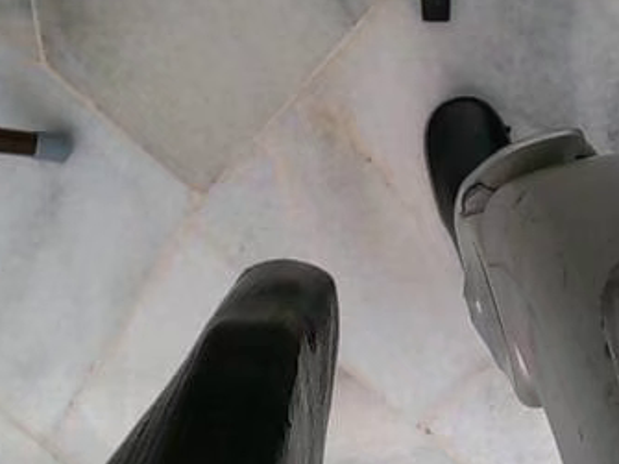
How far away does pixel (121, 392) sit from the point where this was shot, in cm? Around 70.9cm.
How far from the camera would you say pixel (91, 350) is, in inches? Around 27.8in.
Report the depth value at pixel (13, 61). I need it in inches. Around 26.4in.
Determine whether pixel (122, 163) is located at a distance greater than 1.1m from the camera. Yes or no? No.
